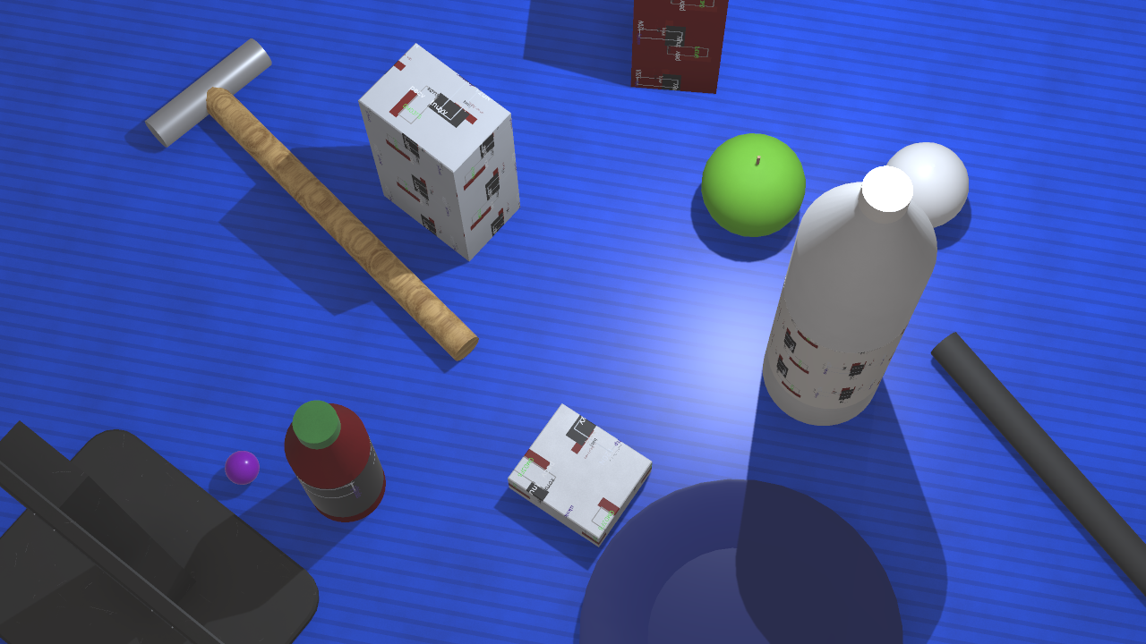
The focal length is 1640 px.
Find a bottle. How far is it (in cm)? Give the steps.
Position in the image: (335, 461)
Edge pixels: (298, 478), (371, 442)
Apparent span = √((371 - 298)² + (478 - 442)²) = 81 px
Actual span ≈ 5.5 cm
Distance = focal length × actual span / apparent span = 1640 × 5.5 / 81 = 111.4 cm
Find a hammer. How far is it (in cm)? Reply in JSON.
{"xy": [305, 188], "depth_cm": 128.2}
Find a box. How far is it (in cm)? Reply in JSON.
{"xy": [442, 150], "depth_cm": 114.7}
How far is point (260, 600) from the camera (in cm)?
117.7
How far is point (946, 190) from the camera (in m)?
1.235
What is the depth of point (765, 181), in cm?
122.7
